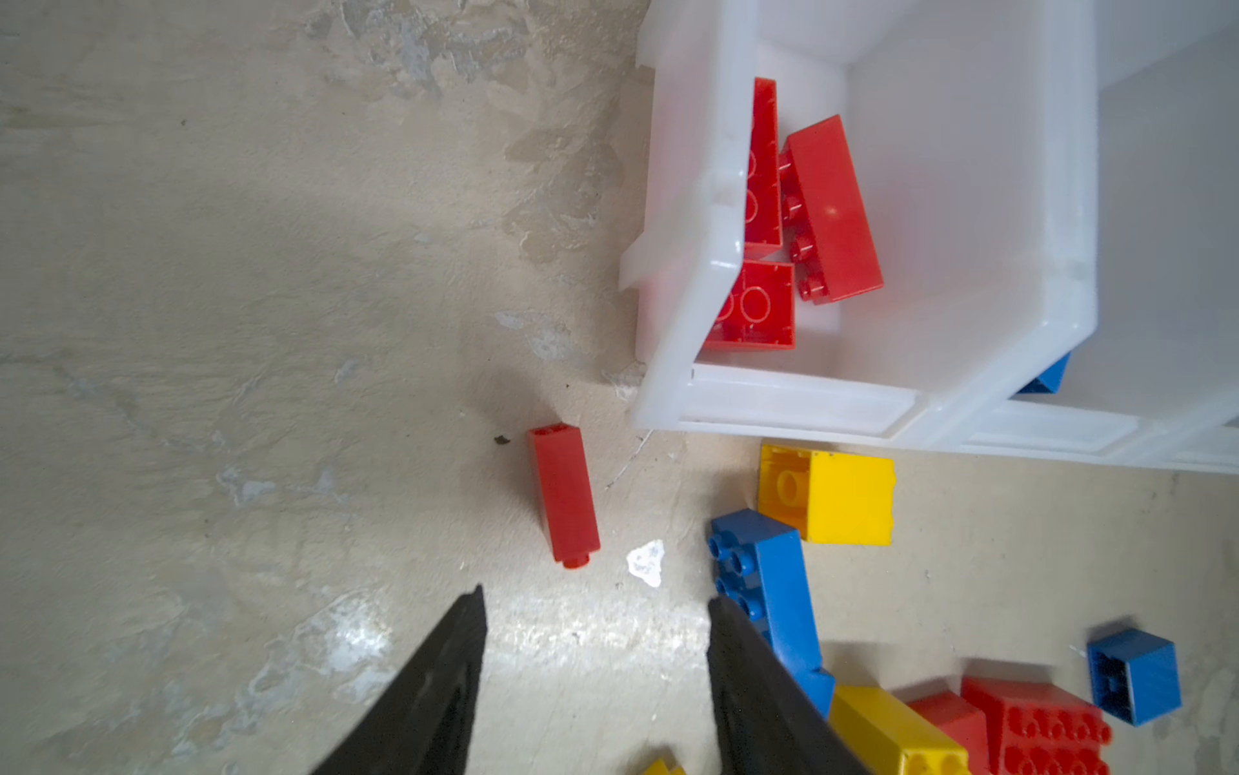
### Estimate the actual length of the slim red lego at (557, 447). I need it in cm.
about 4.5 centimeters

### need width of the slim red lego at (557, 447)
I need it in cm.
about 1.6 centimeters

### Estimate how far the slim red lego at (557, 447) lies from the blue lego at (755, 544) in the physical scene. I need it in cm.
about 8.0 centimeters

